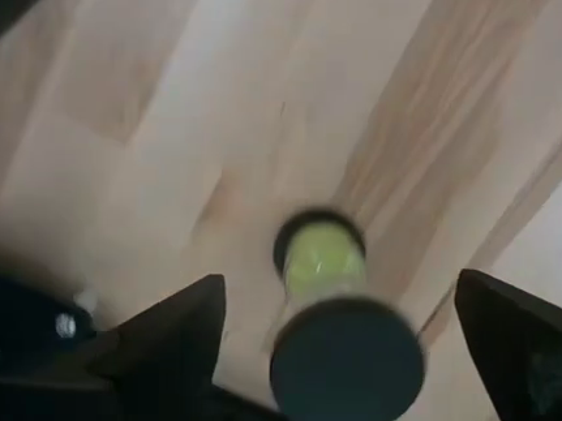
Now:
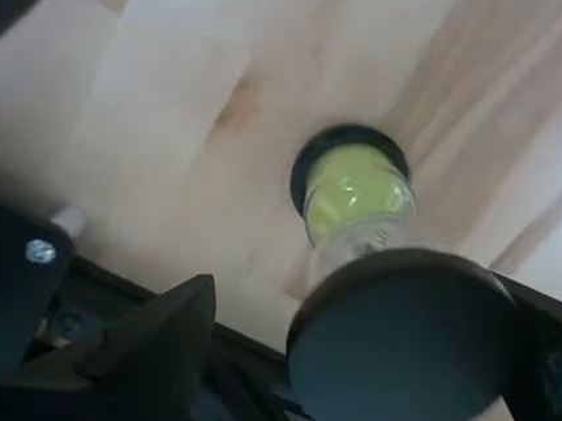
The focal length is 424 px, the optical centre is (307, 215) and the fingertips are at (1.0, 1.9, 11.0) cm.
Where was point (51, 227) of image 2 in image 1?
[73, 306]
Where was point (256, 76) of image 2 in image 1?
[229, 180]
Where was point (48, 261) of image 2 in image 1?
[72, 334]
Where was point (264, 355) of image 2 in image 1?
[254, 409]
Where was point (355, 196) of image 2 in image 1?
[320, 263]
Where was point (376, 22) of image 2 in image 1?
[315, 138]
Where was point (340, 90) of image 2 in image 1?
[293, 185]
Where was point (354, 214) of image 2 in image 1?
[319, 277]
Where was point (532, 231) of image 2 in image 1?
[450, 295]
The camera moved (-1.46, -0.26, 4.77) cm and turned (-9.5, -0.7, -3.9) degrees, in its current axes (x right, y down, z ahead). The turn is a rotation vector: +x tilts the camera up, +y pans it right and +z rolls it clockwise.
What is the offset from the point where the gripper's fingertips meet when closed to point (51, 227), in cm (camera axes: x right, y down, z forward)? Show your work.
Match in image 1: (73, 306)
Lens distortion: small
With the camera's turn undone = (73, 306) rotated by (9.5, 0.7, 3.9) degrees = (81, 219)
Shift in x = 81 - 51 = 30 px
Pixels from centre = 81 - 307 = -226 px
Depth = (focal length * move right - pixels from centre * move ahead) / shift = (424 * (-1.46) - (-226) * 4.77) / 30 = (-619.04 - (-1078.02)) / 30 = 458.98 / 30 = 15.3 cm
Right of the camera = (x - centre x) * depth / focal length = (51 - 307) * 15.3 / 424 = -9.2 cm
Down from the camera = (y - centre y) * depth / focal length = (227 - 215) * 15.3 / 424 = 0.4 cm
From the fingertips = (right, down, depth) - fingertips = (-9.2, 0.4, 15.3) - (1.0, 1.9, 11.0) = (-10.2, -1.5, 4.3) cm
If I closed now, would that point be between the fingertips? no
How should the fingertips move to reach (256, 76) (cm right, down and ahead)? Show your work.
Match in image 1: (229, 180)
Lens distortion: small
With the camera's turn undone = (229, 180) rotated by (9.5, 0.7, 3.9) degrees = (237, 103)
Shift in y = 103 - 76 = 27 px
Pixels from centre = 103 - 215 = -112 px
Depth = (focal length * move down - pixels from centre * move ahead) / shift = (424 * (-0.26) - (-112) * 4.77) / 27 = (-110.24 - (-534.24)) / 27 = 424 / 27 = 15.7 cm
Right of the camera = (x - centre x) * depth / focal length = (256 - 307) * 15.7 / 424 = -1.9 cm
Down from the camera = (y - centre y) * depth / focal length = (76 - 215) * 15.7 / 424 = -5.1 cm
From the fingertips = (right, down, depth) - fingertips = (-1.9, -5.1, 15.7) - (1.0, 1.9, 11.0) = (-2.9, -7.0, 4.7) cm
If I closed now, would that point be between the fingertips? no
